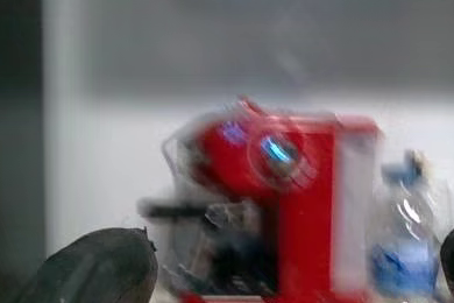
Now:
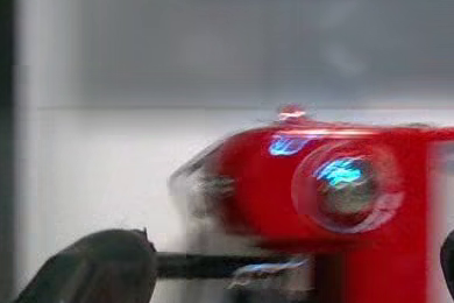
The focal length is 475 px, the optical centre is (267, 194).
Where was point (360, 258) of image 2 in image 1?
[290, 202]
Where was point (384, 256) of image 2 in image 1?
[305, 202]
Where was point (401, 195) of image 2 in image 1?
[316, 163]
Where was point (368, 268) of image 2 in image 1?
[295, 209]
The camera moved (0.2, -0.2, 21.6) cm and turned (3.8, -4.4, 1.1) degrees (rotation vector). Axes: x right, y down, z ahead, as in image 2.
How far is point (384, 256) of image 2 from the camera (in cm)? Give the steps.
Same point in image 1: (305, 202)
Lens distortion: small
Without the rotation = (305, 202) rotated by (-3.8, 4.4, -1.1) degrees = (343, 233)
Disparity in x = 343 − 384 = -41 px
Pixels from centre = 343 − 267 = 76 px
Depth = (focal length × move right − pixels from centre × move ahead) ÷ disparity = (475 × 0.2 − 76 × 21.6) ÷ (-41) = (95 − 1641.6) ÷ (-41) = -1546.6 ÷ (-41) = 37.7 cm
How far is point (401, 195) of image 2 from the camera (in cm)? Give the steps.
Same point in image 1: (316, 163)
Lens distortion: small
Without the rotation = (316, 163) rotated by (-3.8, 4.4, -1.1) degrees = (353, 193)
Disparity in x = 353 − 401 = -48 px
Pixels from centre = 353 − 267 = 86 px
Depth = (focal length × move right − pixels from centre × move ahead) ÷ disparity = (475 × 0.2 − 86 × 21.6) ÷ (-48) = (95 − 1857.6) ÷ (-48) = -1762.6 ÷ (-48) = 36.7 cm
